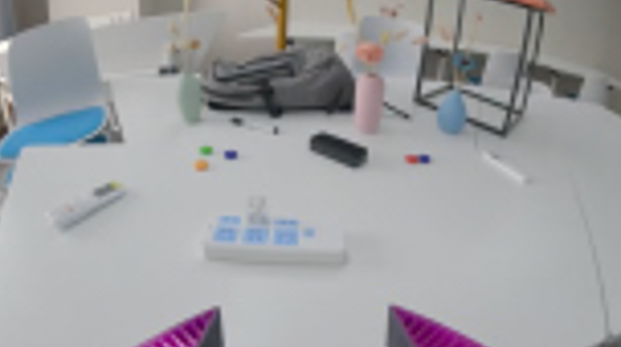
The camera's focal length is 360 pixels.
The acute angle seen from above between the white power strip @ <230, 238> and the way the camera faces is 87°.
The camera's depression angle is 31°.
